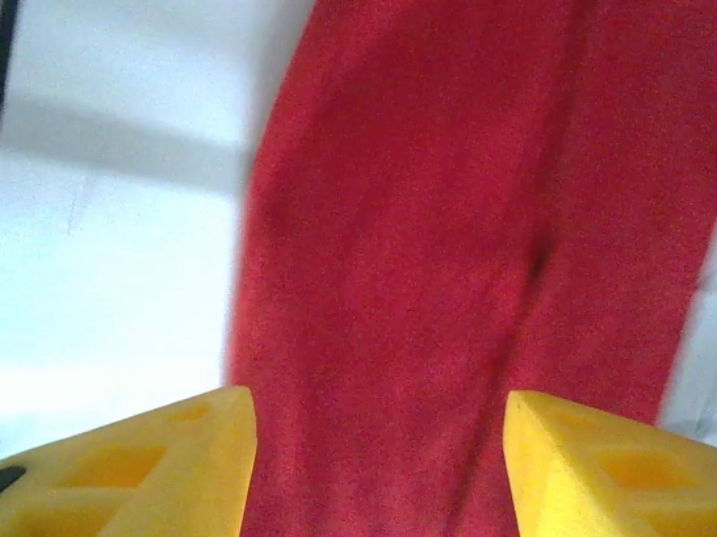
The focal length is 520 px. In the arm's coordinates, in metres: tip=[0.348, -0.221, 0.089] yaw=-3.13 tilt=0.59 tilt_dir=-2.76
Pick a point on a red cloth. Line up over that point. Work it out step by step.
Red cloth: at (500, 142)
Going straight down, the gripper lands at: (247, 287)
Gap right in the picture ~ 0.095 m
Gap up in the picture ~ 0.038 m
Picture right, in the arm's axes = (cos(yaw), sin(yaw)) = (cos(-3.13), sin(-3.13)) = (-1.000, -0.012)
Picture up, in the arm's axes = (-sin(yaw), cos(yaw)) = (0.012, -1.000)
Move = gap right * picture right + gap up * picture up = 0.095 * (-1.000, -0.012) + 0.038 * (0.012, -1.000) = (-0.095, -0.039) m
Goal = tip + move = (0.348, -0.221) + (-0.095, -0.039) = (0.253, -0.260) m
Length of the move = sqrt((-0.095)**2 + (-0.039)**2) = 0.103 m
Already lined up (within 0.02 m)? 0.103 >= 0.02, so no
